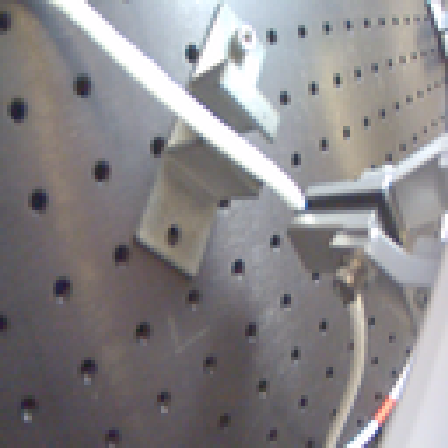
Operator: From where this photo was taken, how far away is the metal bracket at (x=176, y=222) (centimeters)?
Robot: Around 14.1cm.
